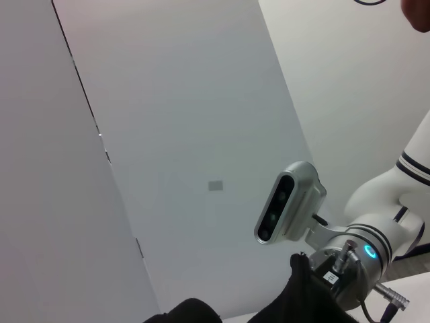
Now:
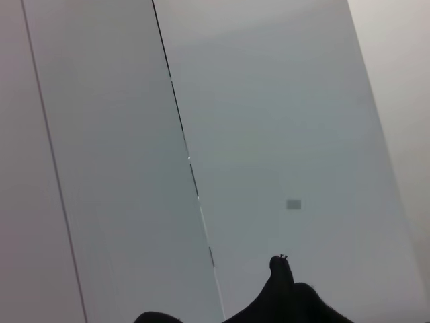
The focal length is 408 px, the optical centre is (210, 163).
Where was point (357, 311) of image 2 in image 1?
[284, 281]
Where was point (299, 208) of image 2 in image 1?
[220, 189]
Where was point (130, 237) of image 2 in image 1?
[43, 244]
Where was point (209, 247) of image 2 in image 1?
[136, 240]
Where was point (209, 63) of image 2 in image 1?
[115, 47]
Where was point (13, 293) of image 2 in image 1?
out of view
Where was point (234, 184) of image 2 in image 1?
[155, 172]
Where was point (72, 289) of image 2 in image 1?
out of view
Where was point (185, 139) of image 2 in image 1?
[98, 130]
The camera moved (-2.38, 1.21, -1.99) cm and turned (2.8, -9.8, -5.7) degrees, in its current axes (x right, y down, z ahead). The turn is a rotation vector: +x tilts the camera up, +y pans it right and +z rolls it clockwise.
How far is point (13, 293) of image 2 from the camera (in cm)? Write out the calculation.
In image 1: out of view, so can't triangulate
Depth ≈ 46.7 cm
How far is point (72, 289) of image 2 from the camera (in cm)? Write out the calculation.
In image 1: out of view, so can't triangulate
Depth ≈ 54.6 cm
